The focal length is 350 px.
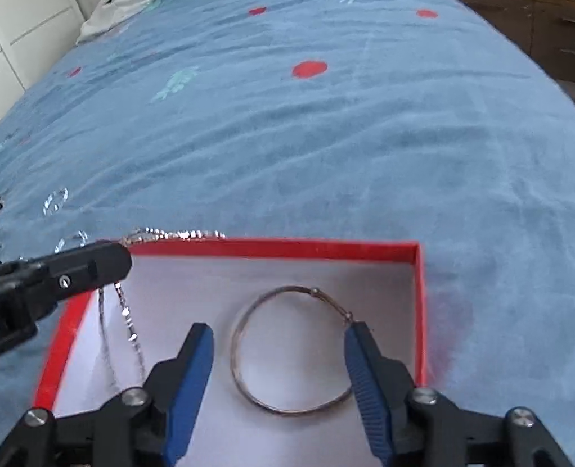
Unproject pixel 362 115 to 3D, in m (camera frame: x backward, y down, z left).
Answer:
(-0.288, -0.104, -0.066)

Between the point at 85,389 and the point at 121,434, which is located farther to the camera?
the point at 85,389

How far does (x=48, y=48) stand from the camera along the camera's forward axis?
129.4 cm

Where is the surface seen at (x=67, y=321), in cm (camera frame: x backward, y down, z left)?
(-18.2, 5.5, 14.0)

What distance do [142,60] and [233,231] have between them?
20.72 inches

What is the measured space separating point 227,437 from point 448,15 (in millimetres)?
681

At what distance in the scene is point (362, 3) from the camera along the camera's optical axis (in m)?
0.553

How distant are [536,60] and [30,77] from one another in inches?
92.99

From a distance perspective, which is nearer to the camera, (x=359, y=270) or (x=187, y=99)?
(x=359, y=270)

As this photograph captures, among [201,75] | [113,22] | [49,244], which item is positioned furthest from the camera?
[113,22]

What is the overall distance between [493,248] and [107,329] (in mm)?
257

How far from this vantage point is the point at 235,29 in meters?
0.563

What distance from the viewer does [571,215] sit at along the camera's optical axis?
7.00 inches

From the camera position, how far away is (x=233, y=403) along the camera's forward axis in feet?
0.544

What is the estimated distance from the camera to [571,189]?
192 mm

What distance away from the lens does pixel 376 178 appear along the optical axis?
23.6 centimetres

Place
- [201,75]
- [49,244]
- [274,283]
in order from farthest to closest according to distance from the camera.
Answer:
[201,75], [49,244], [274,283]

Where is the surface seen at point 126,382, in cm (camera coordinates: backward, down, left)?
(-18.5, 9.3, 10.0)

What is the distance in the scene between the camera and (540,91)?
0.288 meters

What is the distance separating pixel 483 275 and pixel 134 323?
21.9 cm

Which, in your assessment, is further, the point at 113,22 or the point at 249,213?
the point at 113,22

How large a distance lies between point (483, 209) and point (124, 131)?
1.298ft

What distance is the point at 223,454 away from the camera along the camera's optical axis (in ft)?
0.490
